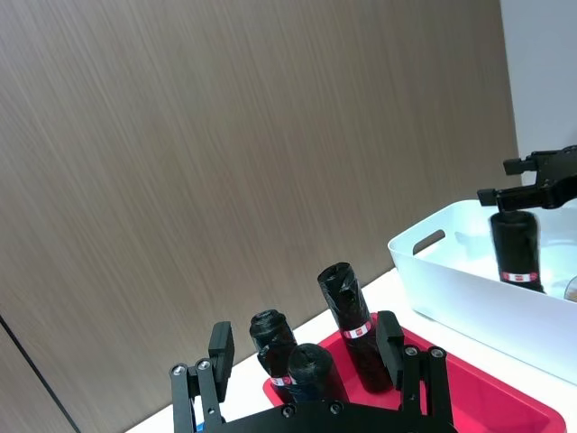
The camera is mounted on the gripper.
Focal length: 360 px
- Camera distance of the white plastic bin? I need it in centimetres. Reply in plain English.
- The white plastic bin sits 61.2 cm from the camera.
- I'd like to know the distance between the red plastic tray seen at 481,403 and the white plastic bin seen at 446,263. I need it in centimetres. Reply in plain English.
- distance from the red plastic tray seen at 481,403 to the white plastic bin seen at 446,263 is roughly 29.6 cm
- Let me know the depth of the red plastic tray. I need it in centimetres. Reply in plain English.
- As far as I can tell, the red plastic tray is 34.5 cm from the camera.
